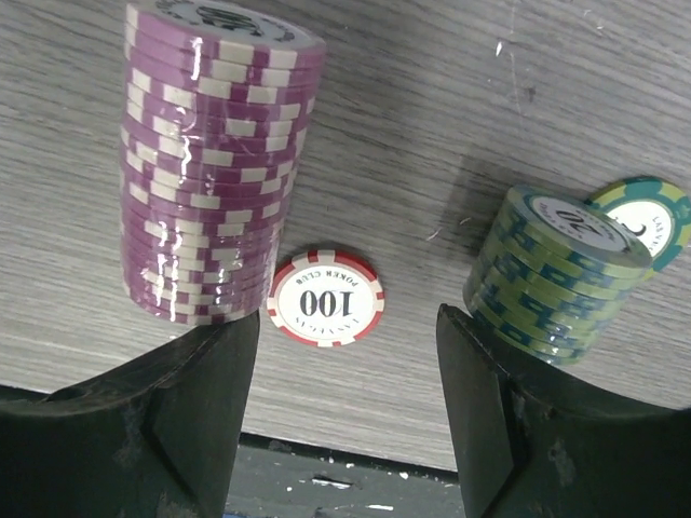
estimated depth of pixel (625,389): 19.0 centimeters
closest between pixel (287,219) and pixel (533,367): pixel (533,367)
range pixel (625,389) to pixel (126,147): 20.2 centimeters
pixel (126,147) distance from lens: 9.6 centimeters
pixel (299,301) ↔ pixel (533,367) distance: 8.5 centimeters
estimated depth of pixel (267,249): 11.3 centimeters
